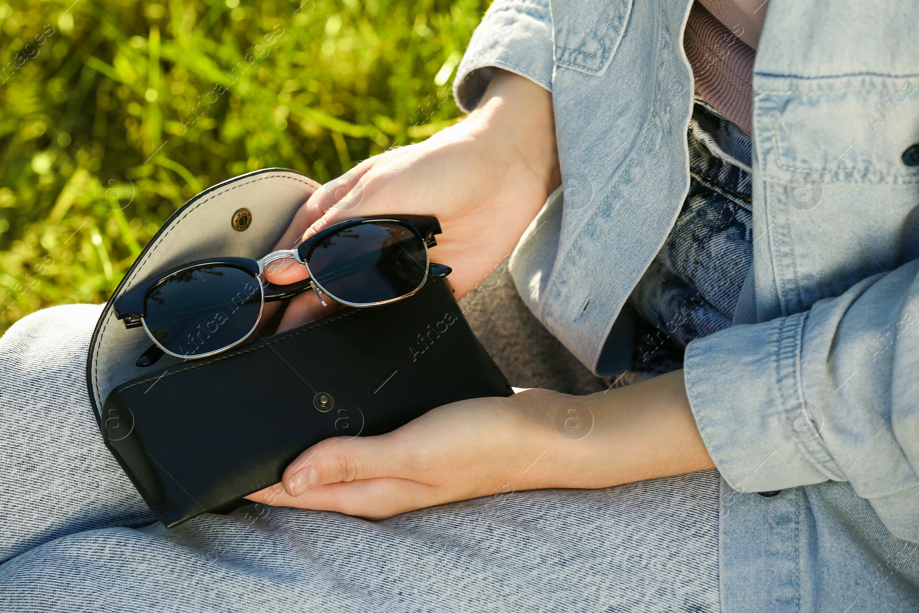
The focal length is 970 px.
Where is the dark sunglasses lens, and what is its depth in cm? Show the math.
Location: (203, 309)
Edges: (146, 324), (261, 292)
Span in the image = √((261 - 146)² + (324 - 292)²) = 119 px
True span ≈ 5.1 cm
Distance = focal length · true span / span in the image = 970 · 5.1 / 119 = 41.6 cm
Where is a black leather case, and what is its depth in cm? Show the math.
Location: (278, 392)
Edges: (105, 443), (477, 344)
Span in the image = √((477 - 105)² + (443 - 344)²) = 385 px
True span ≈ 16.1 cm
Distance = focal length · true span / span in the image = 970 · 16.1 / 385 = 40.6 cm
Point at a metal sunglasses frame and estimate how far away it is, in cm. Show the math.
Location: (274, 292)
Edges: (117, 317), (439, 231)
Span in the image = √((439 - 117)² + (317 - 231)²) = 333 px
True span ≈ 15.1 cm
Distance = focal length · true span / span in the image = 970 · 15.1 / 333 = 44.0 cm
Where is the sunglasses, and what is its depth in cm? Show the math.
Location: (244, 286)
Edges: (126, 326), (435, 240)
Span in the image = √((435 - 126)² + (326 - 240)²) = 321 px
True span ≈ 14.3 cm
Distance = focal length · true span / span in the image = 970 · 14.3 / 321 = 43.2 cm
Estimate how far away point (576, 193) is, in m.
0.46
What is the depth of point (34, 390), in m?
0.40
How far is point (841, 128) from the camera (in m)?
0.39
